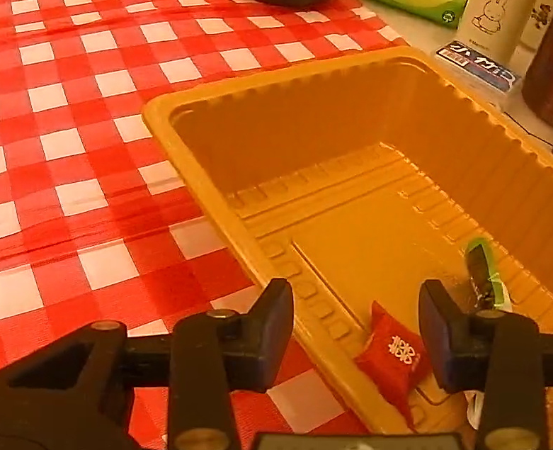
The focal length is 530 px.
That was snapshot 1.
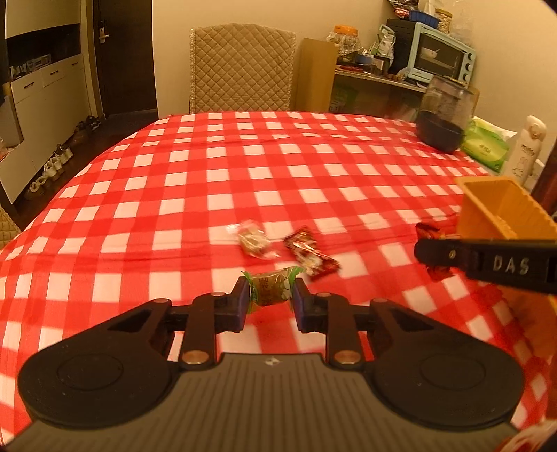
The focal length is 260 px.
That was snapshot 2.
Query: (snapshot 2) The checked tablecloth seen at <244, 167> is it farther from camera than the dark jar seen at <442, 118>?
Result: no
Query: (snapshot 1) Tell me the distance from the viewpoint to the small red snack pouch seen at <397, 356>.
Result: 23.2 centimeters
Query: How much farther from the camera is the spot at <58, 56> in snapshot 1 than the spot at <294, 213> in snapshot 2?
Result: 10.9 centimeters
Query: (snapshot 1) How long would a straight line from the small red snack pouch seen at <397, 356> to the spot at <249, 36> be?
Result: 32.9 centimeters
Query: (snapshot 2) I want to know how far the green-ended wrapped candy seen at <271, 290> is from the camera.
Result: 14.2 centimeters
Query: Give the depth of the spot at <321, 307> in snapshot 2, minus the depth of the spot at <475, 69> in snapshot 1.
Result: -33.6 centimeters
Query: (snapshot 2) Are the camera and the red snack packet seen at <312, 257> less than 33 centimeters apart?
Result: yes
